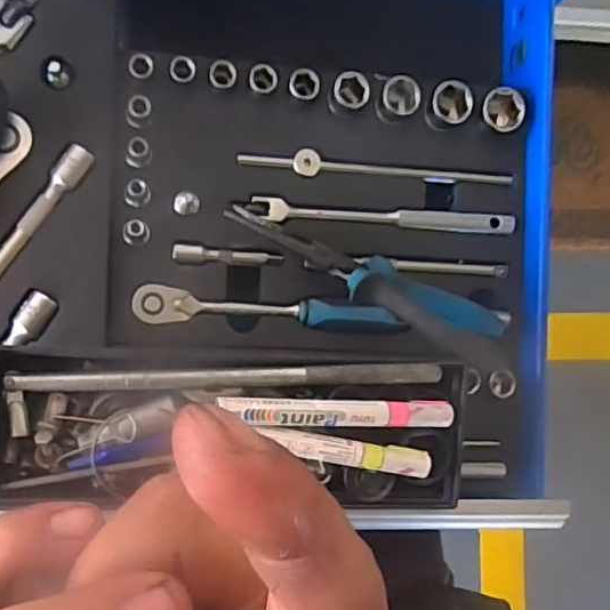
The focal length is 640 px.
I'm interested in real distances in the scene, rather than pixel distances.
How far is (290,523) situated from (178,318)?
1.100ft

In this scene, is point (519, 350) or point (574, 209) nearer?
point (519, 350)

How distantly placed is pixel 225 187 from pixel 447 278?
166mm

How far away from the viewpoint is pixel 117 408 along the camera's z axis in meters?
0.36

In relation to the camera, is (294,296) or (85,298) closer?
(85,298)

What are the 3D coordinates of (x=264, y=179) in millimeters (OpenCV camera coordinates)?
(-30, -78, 449)

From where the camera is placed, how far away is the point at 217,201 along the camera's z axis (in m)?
0.44

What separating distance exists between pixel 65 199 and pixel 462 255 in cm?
27.0

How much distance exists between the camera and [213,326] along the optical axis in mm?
422

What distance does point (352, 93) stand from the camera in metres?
0.47

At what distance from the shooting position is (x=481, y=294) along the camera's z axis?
1.553 feet

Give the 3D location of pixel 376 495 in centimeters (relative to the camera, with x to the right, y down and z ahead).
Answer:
(4.2, 11.8, 38.3)

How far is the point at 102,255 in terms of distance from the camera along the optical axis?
0.41 m

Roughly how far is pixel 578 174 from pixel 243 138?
1.27m

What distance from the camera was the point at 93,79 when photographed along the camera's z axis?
1.410 ft

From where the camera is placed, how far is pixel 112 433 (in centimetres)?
35.6

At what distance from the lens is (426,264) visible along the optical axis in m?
0.47

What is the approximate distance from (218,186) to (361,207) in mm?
98

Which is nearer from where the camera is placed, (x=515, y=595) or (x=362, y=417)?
(x=362, y=417)

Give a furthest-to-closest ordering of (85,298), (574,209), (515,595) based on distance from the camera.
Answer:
(574,209), (515,595), (85,298)

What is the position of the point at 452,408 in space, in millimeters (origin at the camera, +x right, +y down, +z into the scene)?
(87, 66, 395)

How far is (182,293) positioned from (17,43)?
0.18 meters

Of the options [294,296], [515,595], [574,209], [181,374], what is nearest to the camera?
[181,374]
